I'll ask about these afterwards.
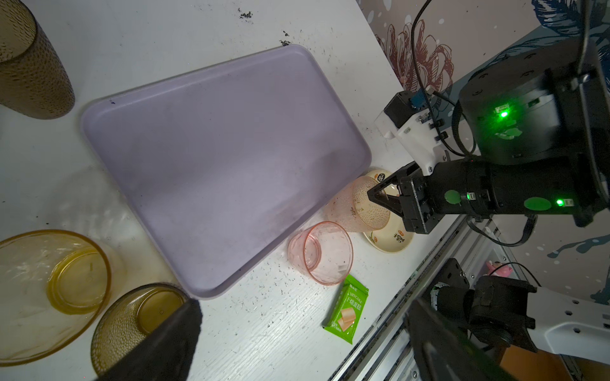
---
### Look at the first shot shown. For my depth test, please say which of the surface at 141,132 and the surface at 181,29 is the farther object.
The surface at 181,29

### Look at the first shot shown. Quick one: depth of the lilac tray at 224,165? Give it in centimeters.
31.8 centimeters

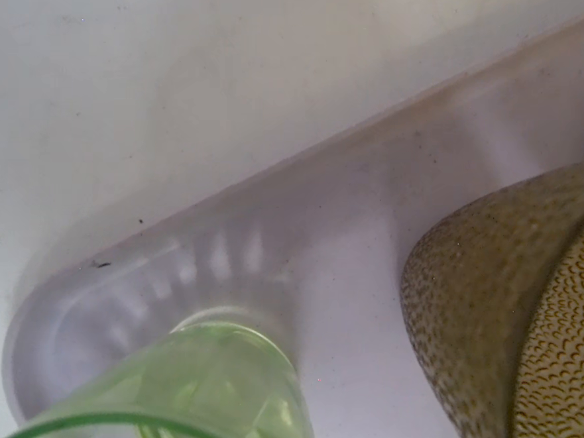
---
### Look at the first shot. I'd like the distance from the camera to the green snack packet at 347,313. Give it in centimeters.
33.0 centimeters

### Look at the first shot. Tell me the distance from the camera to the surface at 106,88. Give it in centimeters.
28.0 centimeters

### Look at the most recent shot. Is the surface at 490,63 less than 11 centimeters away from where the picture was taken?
No

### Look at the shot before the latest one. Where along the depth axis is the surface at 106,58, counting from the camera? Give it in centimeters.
28.8 centimeters

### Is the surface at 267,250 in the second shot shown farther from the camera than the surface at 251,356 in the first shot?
No

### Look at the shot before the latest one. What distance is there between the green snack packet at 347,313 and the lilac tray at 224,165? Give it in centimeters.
28.0 centimeters

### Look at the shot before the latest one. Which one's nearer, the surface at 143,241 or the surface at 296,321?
The surface at 143,241

